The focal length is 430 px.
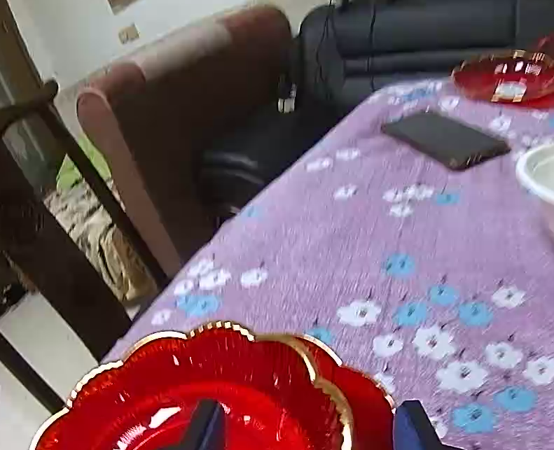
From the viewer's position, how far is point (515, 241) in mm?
278

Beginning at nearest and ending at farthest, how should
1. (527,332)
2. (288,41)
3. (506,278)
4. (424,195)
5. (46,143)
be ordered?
(527,332)
(506,278)
(424,195)
(288,41)
(46,143)

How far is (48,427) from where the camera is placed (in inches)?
7.03

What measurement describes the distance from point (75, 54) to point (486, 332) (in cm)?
309.5

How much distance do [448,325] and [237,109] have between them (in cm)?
141.0

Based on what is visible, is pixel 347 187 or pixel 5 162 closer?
pixel 347 187

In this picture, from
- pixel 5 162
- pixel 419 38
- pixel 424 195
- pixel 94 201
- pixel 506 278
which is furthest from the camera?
pixel 94 201

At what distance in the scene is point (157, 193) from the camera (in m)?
1.329

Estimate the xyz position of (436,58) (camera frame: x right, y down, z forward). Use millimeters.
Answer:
(512, -573, 1291)

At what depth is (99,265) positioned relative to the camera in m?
1.666

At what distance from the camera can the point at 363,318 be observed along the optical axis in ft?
0.880

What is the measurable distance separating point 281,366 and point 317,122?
140.9cm

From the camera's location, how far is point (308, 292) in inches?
11.96

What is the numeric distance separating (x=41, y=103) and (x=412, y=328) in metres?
0.780

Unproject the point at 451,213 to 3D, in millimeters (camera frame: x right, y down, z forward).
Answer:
(141, -13, 331)

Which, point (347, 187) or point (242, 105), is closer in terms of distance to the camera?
point (347, 187)

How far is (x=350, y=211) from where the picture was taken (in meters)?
0.373

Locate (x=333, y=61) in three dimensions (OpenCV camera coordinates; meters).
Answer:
(0.196, -0.614, 1.509)

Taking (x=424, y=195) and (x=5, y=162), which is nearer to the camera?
(x=424, y=195)

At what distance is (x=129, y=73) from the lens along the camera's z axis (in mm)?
1193

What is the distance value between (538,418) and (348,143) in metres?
0.389

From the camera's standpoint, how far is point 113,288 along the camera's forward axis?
1659 millimetres

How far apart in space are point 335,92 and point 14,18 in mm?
2660
